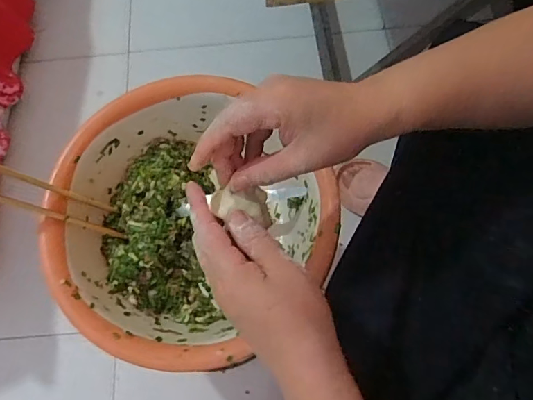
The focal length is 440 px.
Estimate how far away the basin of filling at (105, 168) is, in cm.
47.7
